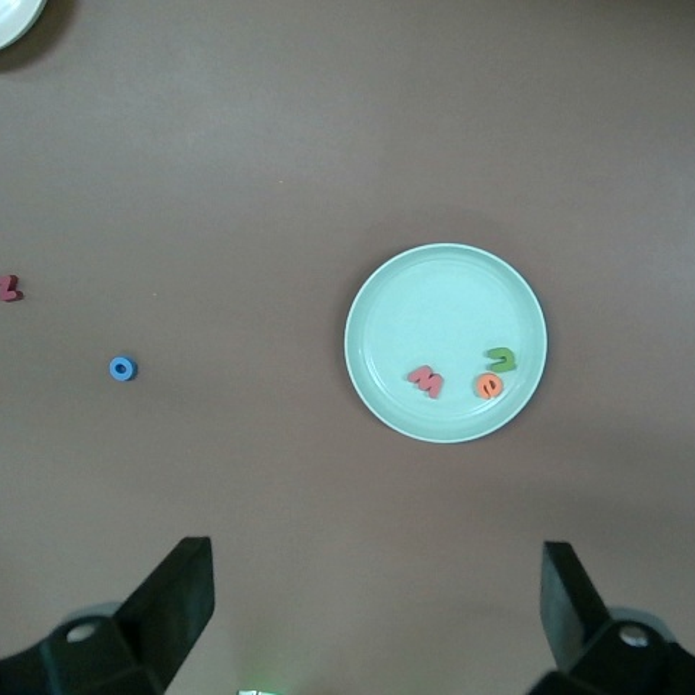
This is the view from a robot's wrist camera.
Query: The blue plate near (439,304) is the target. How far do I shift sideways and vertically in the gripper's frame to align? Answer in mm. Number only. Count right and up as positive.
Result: [35, 58]
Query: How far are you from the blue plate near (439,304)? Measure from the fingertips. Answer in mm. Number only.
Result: 412
